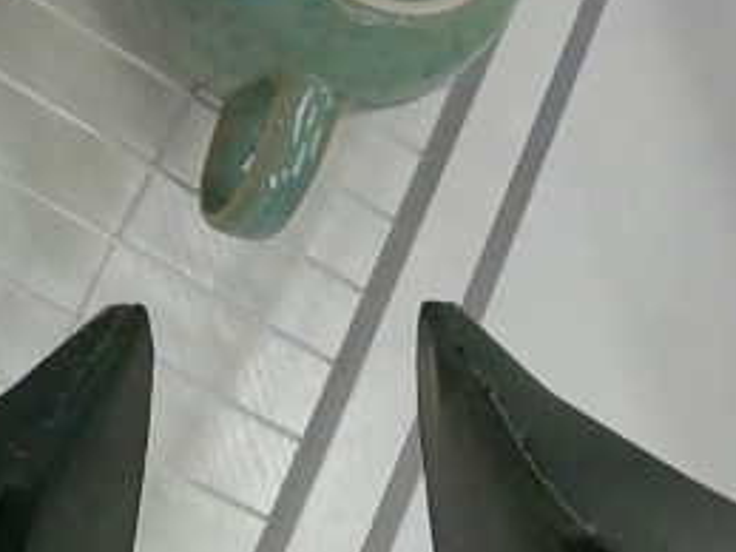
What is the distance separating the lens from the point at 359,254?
0.415 meters

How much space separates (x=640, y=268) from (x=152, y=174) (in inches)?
8.47

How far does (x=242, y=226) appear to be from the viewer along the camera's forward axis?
0.983 ft

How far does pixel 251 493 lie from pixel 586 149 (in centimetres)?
19.7

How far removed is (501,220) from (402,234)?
0.145 ft

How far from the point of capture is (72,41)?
36.6 centimetres

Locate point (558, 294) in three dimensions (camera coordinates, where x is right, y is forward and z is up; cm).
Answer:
(7.6, 45.7, -0.7)

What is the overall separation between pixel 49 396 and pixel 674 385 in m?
0.410

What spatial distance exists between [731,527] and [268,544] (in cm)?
33.0

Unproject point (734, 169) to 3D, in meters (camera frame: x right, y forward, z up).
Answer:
(0.161, 0.503, 0.048)

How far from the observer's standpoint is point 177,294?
1.252 ft

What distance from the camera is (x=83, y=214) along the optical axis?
367 millimetres

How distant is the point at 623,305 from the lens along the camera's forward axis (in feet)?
1.549

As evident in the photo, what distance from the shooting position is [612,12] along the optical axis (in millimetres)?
473

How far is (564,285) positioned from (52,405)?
36.9 cm

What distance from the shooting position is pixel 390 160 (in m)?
0.423

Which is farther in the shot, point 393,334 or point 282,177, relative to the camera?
point 393,334

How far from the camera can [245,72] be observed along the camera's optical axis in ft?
0.953

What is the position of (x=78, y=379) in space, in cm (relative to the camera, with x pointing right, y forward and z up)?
(-3.0, 11.3, -1.1)
